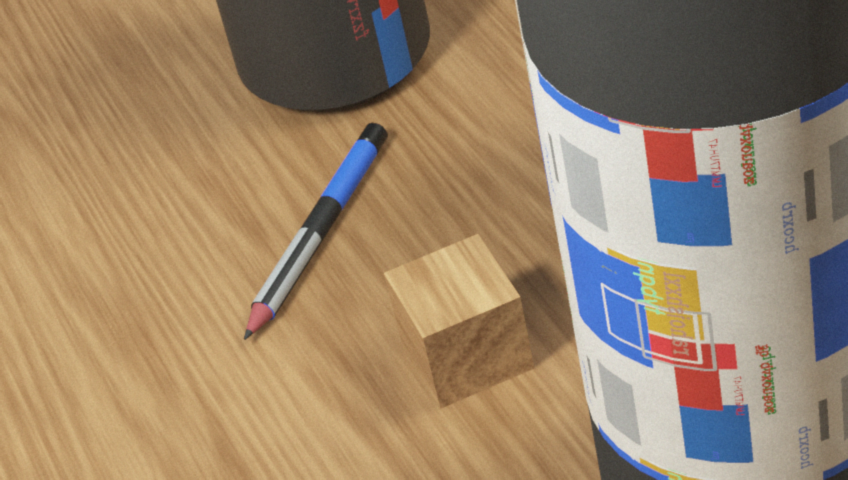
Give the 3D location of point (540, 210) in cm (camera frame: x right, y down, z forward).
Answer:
(3.4, -0.9, 60.9)

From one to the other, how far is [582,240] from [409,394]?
138mm

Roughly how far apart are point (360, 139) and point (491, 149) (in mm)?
40

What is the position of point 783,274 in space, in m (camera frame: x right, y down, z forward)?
(0.072, 0.007, 0.425)

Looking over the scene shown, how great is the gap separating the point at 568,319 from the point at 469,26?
0.451 feet

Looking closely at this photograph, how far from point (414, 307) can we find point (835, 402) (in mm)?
132

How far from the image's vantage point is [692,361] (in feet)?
1.46

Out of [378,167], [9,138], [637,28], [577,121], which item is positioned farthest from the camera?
[9,138]

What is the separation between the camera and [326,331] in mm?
589

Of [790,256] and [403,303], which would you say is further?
[403,303]

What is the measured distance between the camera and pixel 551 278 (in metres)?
0.59

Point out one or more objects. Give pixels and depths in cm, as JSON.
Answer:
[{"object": "pen", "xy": [315, 227], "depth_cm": 61.0}]

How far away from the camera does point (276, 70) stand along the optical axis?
0.64 meters

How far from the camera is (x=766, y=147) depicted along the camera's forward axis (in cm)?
40.1

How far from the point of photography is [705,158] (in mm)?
402

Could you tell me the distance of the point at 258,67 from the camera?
647 mm

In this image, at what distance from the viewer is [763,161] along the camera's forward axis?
15.87 inches

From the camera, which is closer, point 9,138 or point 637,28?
point 637,28
